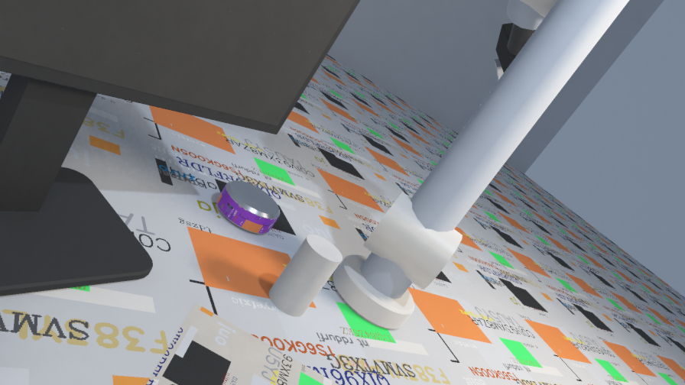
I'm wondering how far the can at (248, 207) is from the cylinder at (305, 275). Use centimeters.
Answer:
15.7 centimeters
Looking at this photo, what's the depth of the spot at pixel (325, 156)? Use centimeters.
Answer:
127.2 centimeters
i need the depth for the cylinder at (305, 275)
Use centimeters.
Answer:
56.9 centimeters
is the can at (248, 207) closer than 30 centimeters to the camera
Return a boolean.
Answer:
false
